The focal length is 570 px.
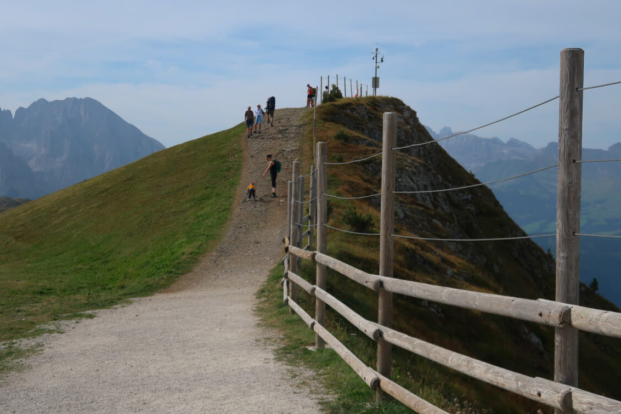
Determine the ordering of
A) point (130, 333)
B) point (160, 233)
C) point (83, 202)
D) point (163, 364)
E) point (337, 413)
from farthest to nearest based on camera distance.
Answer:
point (83, 202)
point (160, 233)
point (130, 333)
point (163, 364)
point (337, 413)

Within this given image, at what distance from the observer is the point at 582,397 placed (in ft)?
13.7

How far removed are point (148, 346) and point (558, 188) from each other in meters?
9.25

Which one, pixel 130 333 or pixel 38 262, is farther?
pixel 38 262

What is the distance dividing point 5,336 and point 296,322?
20.9ft

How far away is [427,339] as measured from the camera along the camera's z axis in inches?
731

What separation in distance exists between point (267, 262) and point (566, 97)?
64.0 ft

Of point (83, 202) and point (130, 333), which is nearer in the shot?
point (130, 333)

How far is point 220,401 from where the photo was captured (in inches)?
303

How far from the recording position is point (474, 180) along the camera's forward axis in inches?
2091

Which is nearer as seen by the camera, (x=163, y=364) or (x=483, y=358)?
(x=163, y=364)

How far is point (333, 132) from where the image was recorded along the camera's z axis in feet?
139

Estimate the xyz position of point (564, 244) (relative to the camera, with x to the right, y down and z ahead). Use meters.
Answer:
(2.03, 0.30, 4.59)

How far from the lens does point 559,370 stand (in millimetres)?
4500

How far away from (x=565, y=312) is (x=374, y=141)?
3976 cm

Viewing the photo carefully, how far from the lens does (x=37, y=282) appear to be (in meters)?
23.7

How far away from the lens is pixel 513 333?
23.9m

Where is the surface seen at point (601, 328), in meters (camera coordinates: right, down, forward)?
(2.01, 0.84, 3.98)

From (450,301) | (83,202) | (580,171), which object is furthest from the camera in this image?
(83,202)

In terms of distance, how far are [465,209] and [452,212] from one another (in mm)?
3973

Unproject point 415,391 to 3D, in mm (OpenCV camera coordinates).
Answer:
(1399, 2467, 7738)

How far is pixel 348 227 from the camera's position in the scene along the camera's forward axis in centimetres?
2414

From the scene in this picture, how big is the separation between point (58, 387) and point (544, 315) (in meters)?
7.12
